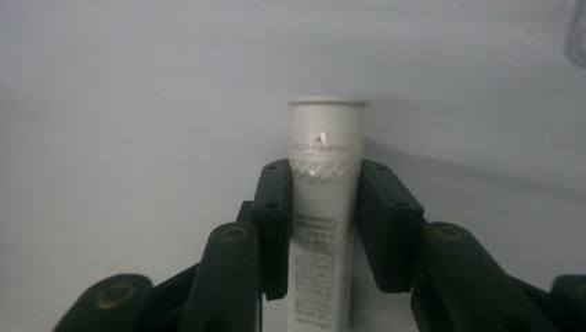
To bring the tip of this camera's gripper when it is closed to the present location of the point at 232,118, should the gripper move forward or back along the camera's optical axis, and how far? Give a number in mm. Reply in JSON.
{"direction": "forward", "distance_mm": 30}

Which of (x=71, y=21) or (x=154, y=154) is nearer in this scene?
(x=154, y=154)

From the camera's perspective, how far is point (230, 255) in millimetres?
63

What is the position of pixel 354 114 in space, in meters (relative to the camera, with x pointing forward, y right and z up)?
(0.086, 0.018, 0.015)

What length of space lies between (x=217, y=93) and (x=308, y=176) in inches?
3.20

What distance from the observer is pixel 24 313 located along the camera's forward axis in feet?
0.552

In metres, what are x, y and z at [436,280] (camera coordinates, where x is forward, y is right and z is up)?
(0.061, 0.029, -0.023)

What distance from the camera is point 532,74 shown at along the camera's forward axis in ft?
0.355

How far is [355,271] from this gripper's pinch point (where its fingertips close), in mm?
39

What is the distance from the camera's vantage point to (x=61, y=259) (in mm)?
165

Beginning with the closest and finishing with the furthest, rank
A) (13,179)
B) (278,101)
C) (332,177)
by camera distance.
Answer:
(332,177) < (278,101) < (13,179)

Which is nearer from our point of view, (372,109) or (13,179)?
(372,109)

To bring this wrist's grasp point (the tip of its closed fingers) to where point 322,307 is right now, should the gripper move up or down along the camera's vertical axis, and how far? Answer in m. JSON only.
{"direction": "down", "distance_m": 0.036}

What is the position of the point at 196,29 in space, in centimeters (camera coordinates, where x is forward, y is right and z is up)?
(15.4, -4.9, 7.0)

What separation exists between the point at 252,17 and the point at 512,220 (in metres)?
0.139

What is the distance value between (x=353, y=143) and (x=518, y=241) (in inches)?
2.84

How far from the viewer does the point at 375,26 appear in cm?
12.7

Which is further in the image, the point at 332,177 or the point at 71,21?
the point at 71,21

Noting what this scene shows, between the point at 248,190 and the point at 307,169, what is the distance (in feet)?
0.182

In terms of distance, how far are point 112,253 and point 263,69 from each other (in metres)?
0.122

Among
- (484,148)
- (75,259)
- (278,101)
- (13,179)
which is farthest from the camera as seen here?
(13,179)

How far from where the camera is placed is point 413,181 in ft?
0.381

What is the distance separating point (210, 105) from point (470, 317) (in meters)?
0.132

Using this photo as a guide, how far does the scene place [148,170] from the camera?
0.504 ft

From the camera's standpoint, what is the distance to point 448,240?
67 millimetres

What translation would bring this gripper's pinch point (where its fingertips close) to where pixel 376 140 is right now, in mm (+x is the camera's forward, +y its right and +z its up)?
(10, 25, 17)

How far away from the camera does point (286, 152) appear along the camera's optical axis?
0.436 ft
